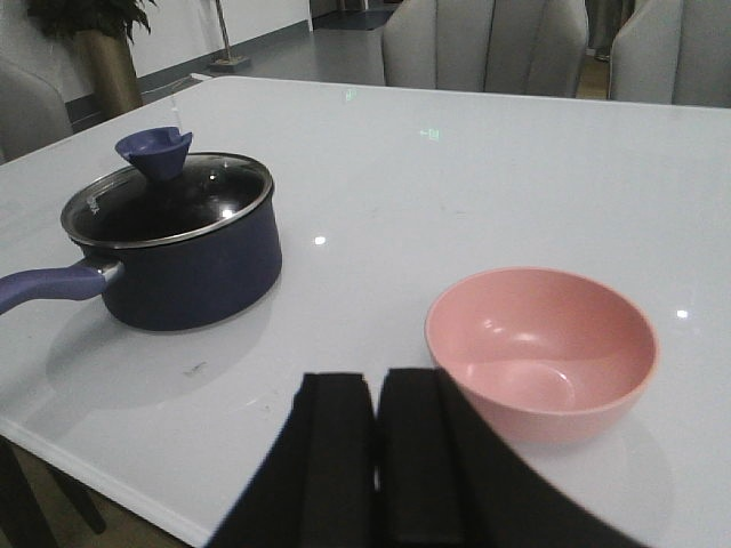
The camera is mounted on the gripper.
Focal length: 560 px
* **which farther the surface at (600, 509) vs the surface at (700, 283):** surface at (700, 283)
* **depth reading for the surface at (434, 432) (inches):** 3.6
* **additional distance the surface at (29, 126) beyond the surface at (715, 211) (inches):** 26.5
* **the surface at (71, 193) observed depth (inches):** 28.2
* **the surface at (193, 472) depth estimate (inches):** 13.6
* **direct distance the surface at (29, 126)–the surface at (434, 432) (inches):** 55.7
